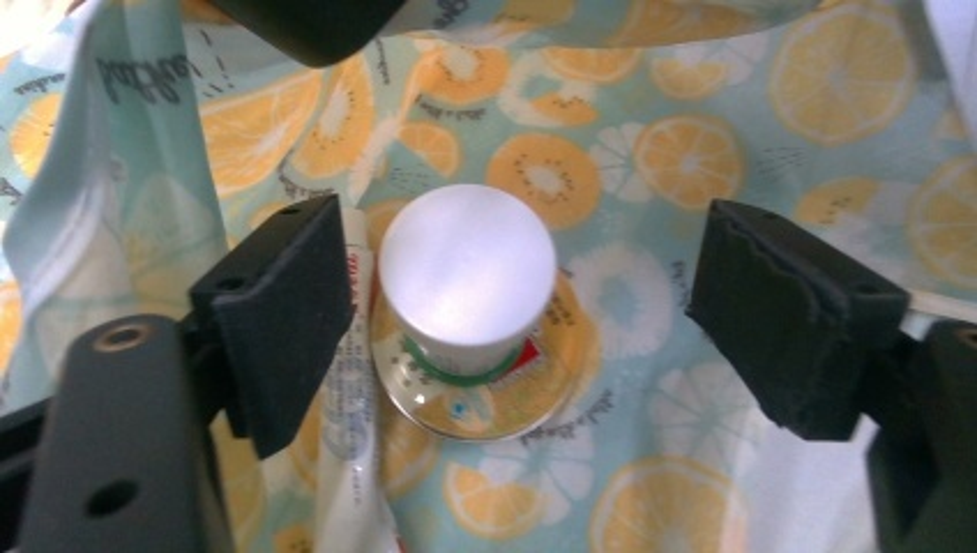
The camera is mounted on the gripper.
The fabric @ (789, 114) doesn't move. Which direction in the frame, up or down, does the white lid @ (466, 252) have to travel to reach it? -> up
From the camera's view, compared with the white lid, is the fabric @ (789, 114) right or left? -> right
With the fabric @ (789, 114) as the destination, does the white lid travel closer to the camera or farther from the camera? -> farther
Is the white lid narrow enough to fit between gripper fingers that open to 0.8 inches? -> nope
